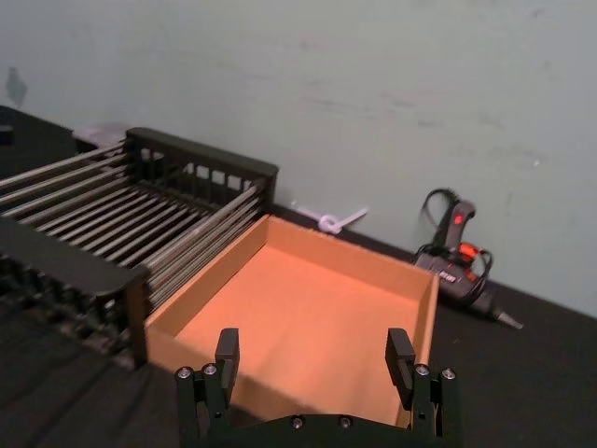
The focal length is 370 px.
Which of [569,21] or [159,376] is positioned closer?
[159,376]

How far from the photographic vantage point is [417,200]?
0.450 meters

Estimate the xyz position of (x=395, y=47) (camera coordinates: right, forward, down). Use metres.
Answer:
(0.101, 0.389, -0.194)

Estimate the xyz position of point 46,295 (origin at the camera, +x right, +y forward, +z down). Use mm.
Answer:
(-209, 299, 54)

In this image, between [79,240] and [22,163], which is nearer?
[79,240]

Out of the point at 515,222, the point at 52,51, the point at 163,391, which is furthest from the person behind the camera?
the point at 52,51

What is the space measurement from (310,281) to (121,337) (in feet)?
0.649

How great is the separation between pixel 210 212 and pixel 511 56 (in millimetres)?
371

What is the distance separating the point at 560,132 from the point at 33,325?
50.7 centimetres

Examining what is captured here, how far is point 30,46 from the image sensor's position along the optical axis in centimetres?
65.9

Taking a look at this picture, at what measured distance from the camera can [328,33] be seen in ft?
1.357

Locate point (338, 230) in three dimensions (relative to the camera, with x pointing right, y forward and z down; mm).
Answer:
(50, 494, 1)

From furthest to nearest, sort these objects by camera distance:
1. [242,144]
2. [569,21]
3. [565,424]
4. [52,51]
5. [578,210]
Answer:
[52,51], [242,144], [578,210], [569,21], [565,424]

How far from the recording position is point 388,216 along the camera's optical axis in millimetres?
477

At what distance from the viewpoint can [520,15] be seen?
13.07 inches

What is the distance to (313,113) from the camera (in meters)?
0.462

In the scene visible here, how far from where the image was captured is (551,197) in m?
0.382

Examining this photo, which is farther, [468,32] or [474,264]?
[474,264]

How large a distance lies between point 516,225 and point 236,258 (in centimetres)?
31.3

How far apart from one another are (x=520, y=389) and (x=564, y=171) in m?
0.218

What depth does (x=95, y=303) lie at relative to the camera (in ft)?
0.857

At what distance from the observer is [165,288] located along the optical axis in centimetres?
29.4

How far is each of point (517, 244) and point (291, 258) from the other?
10.25 inches
